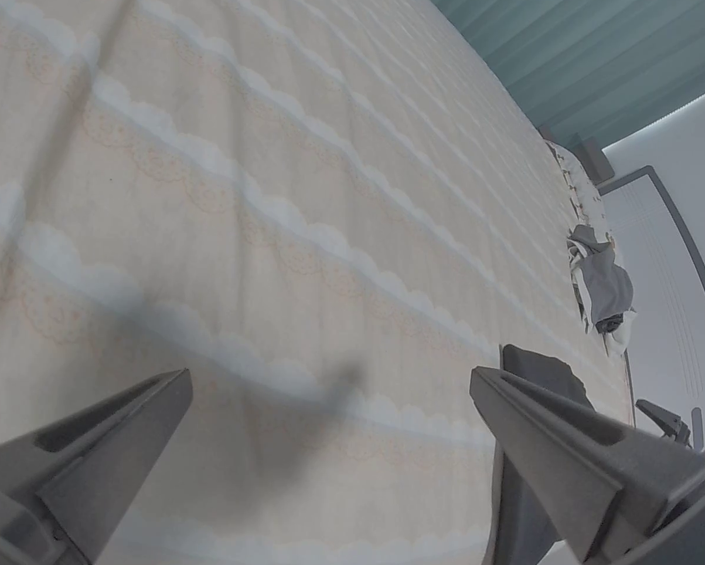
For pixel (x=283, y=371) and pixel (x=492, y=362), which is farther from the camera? pixel (x=492, y=362)
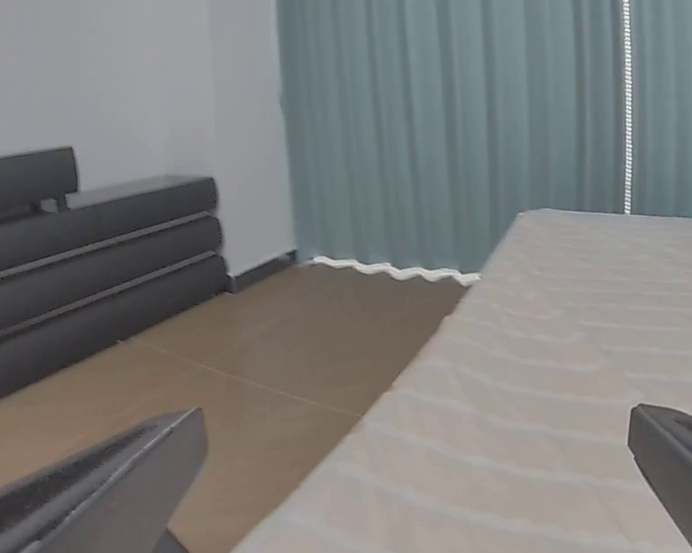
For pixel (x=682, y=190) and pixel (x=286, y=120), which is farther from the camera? pixel (x=286, y=120)
